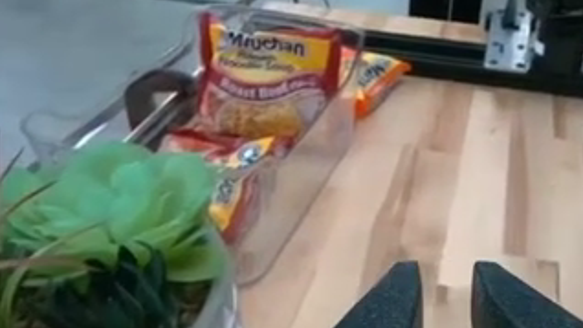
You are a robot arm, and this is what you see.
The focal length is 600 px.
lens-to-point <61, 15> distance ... 3264 mm.
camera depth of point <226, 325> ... 257 mm.
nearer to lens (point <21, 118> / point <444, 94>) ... Point <444, 94>.
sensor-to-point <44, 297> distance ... 219 mm.
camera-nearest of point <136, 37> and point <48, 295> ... Point <48, 295>.
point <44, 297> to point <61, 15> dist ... 3320 mm.
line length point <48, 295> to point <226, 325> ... 71 mm.
